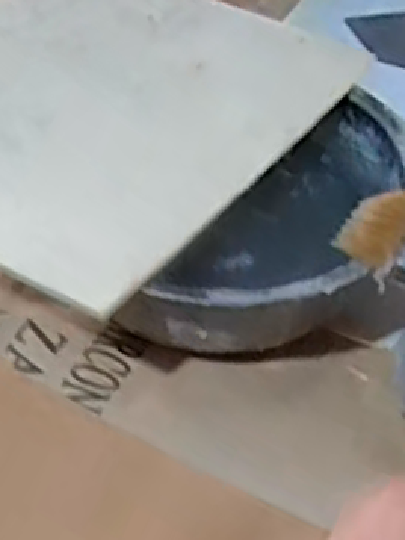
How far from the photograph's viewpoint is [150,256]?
468 millimetres

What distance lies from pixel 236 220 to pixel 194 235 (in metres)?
0.029

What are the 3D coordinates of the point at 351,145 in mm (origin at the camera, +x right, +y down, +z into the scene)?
(90, -75, 582)

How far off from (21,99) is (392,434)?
10.87 inches

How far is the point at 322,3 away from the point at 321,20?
27mm

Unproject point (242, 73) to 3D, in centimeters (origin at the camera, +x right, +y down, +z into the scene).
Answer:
(2.4, -12.0, 59.2)

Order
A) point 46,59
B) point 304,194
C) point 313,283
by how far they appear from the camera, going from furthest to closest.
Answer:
point 46,59 → point 304,194 → point 313,283

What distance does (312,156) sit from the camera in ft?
1.861

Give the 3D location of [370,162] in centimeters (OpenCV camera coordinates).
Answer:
(9.9, -6.3, 56.9)

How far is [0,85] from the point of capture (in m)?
0.568

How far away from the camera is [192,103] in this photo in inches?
22.69

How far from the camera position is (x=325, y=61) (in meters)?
0.604

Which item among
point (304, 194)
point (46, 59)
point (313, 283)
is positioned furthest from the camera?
point (46, 59)

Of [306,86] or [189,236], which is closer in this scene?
[189,236]

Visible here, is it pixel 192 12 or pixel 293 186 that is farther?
pixel 192 12

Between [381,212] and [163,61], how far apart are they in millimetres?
197

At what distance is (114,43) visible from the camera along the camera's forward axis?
2.002 feet

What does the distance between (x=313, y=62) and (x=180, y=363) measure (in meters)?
0.213

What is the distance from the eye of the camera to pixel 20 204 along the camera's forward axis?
0.493 meters

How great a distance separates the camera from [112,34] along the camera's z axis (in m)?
0.615

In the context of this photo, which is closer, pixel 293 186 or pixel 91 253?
pixel 91 253

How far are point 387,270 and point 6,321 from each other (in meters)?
0.204

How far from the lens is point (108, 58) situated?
60.2 cm
